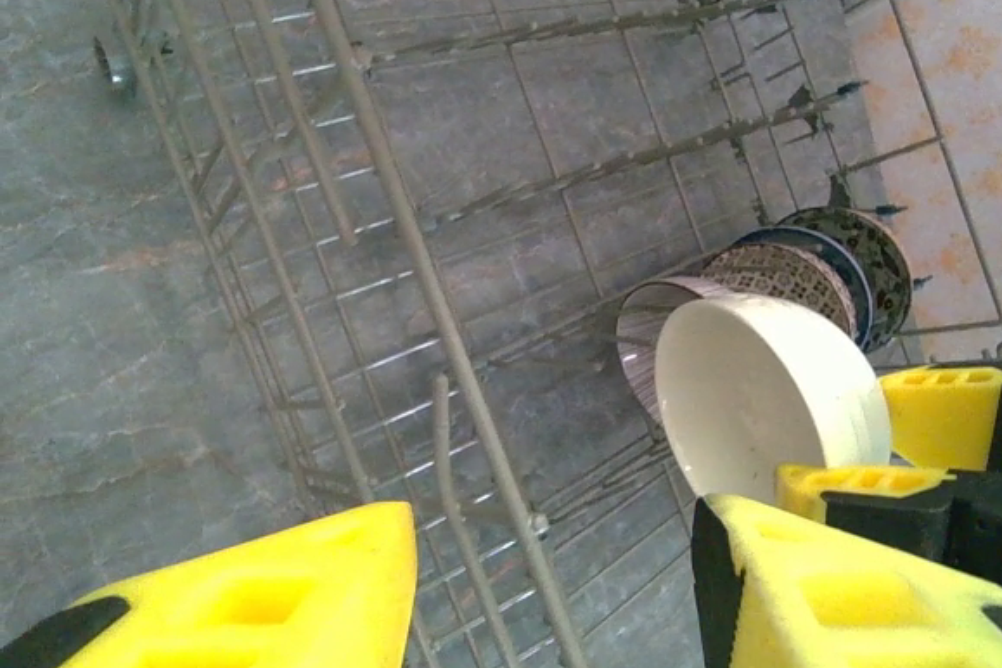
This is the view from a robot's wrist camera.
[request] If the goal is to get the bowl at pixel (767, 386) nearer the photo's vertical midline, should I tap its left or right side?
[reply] Right.
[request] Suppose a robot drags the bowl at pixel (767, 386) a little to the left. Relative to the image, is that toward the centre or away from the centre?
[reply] Toward the centre.
